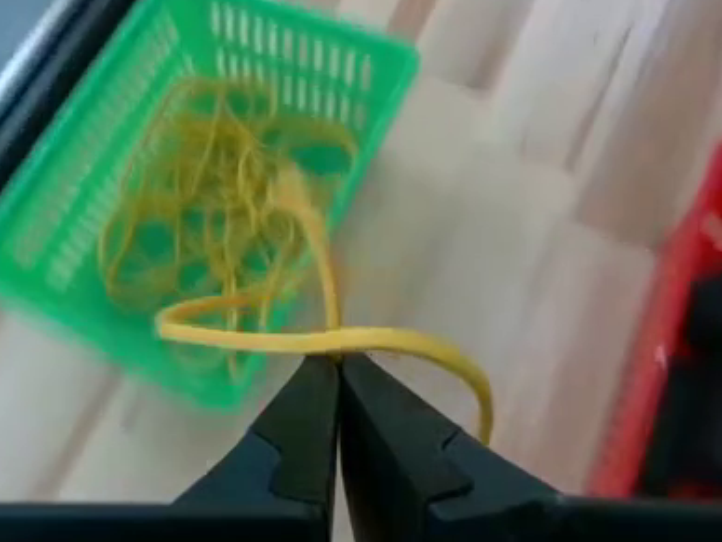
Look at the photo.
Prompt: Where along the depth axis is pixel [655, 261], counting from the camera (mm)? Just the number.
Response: 264

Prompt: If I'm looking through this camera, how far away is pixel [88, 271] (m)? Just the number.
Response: 0.248

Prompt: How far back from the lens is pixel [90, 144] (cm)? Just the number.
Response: 23.0

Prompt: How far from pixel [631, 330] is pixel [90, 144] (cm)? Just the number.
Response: 22.9

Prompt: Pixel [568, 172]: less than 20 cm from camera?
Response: no

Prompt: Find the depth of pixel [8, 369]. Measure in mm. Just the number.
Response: 240

